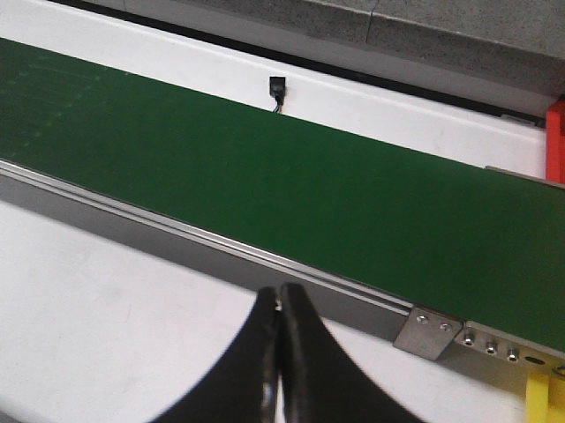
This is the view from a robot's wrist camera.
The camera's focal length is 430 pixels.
What is the depth value of the spot at (521, 124)?
Roughly 51.3 cm
From the camera's point of view, which is nearer: the spot at (538, 233) or the spot at (535, 357)?
The spot at (535, 357)
Find the distance between the spot at (381, 218) and the camera.
Roughly 33.8 cm
Does the spot at (484, 181) sit beyond the 20 cm mark from the camera?
Yes
Where along the depth axis is the spot at (533, 191), counting from the camera?
Roughly 35.9 cm
